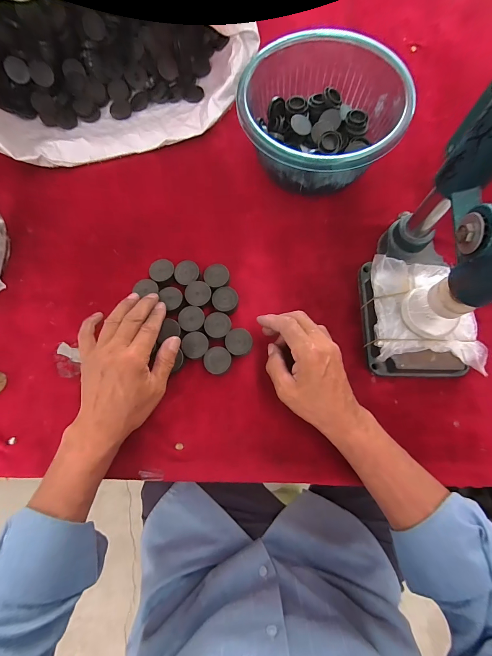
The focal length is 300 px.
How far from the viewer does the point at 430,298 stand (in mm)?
290

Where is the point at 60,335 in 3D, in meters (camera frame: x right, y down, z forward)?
(-0.241, 0.010, 0.385)

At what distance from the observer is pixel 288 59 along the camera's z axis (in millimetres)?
408

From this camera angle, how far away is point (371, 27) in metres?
0.52

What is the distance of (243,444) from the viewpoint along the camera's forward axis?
1.130 feet

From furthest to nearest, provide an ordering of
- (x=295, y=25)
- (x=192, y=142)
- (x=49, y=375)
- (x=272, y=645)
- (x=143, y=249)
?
(x=295, y=25), (x=192, y=142), (x=143, y=249), (x=49, y=375), (x=272, y=645)

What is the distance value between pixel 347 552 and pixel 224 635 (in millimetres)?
228

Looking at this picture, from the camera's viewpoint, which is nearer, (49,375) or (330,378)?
(330,378)

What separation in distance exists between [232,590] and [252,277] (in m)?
0.40

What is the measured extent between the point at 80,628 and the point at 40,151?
126.1 cm

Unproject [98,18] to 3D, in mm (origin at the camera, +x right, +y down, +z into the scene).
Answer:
(-227, -477, 456)

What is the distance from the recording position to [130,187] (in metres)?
0.45

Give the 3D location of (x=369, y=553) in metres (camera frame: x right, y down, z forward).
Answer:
(0.183, 0.334, 0.440)

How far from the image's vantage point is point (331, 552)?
1.442 feet

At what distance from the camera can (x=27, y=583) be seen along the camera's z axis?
10.01 inches

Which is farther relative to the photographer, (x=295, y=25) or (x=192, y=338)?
(x=295, y=25)

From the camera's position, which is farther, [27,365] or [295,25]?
[295,25]

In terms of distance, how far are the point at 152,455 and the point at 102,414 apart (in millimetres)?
82

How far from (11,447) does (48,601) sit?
6.74 inches

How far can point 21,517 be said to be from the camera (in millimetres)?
273

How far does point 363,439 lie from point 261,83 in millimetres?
474

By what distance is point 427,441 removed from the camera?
33.8 centimetres

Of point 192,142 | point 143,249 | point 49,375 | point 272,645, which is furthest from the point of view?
point 192,142
